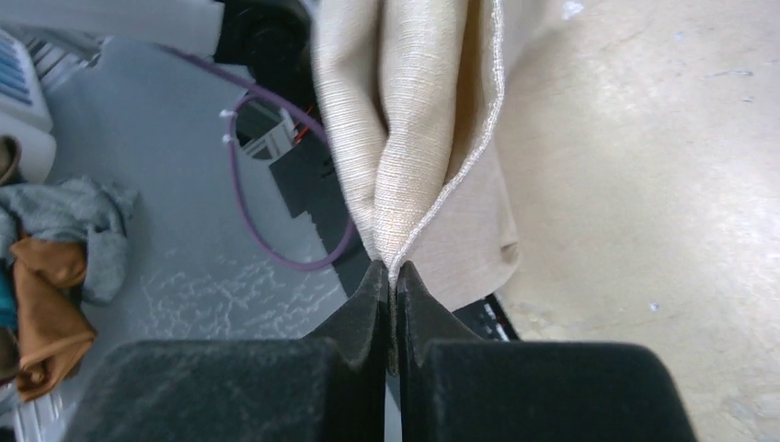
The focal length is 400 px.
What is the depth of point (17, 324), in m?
0.407
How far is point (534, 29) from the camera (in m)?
0.349
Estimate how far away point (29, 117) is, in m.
0.511
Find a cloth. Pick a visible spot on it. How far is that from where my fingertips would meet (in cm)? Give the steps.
Where the fingertips would meet: pixel (393, 268), depth ≈ 15.0 cm
Cloth: pixel (58, 333), depth ≈ 39.9 cm
Forward = object depth − fingertip depth = 39.9 − 15.0 = 24.9 cm
Right of the fingertips ≈ -34.2 cm
Down from the fingertips ≈ 9.2 cm
Distance = √(forward² + right² + down²) = √(24.9² + (-34.2)² + 9.2²) = 43.3 cm
